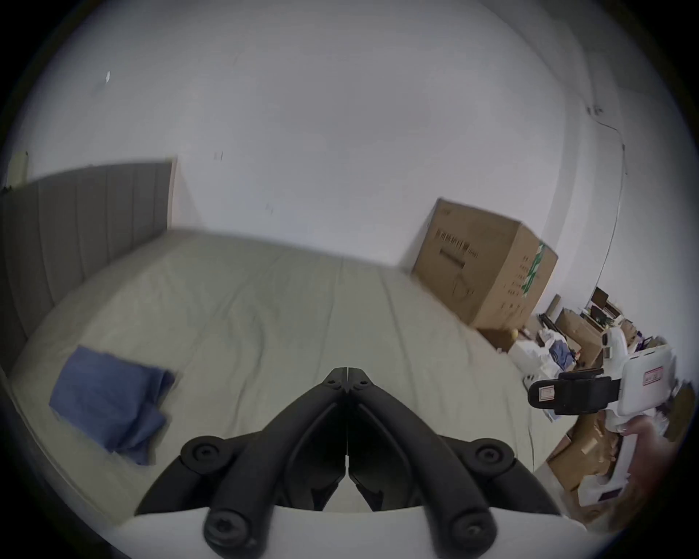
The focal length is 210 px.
Operator: Would you say pixel <422, 201> or pixel <413, 351> is farther from the camera?
Robot: pixel <422, 201>
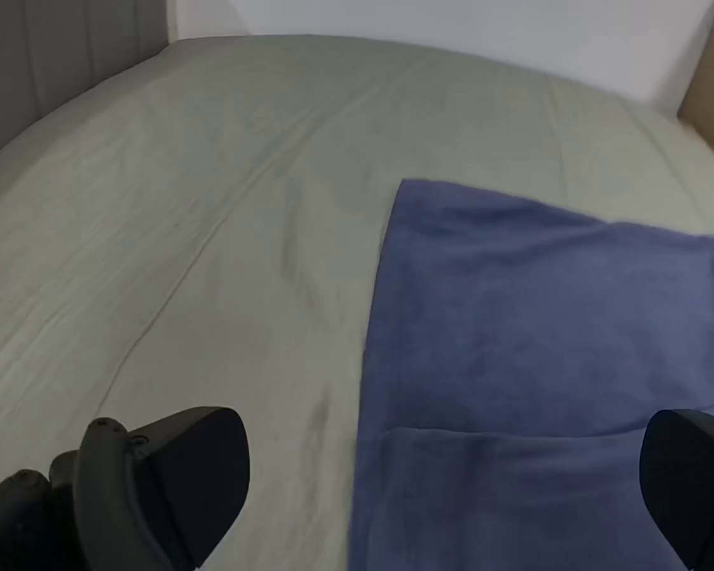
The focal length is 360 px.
Operator: Would you say pixel <384, 242> or pixel <631, 115> is farther from the camera?
Robot: pixel <631, 115>
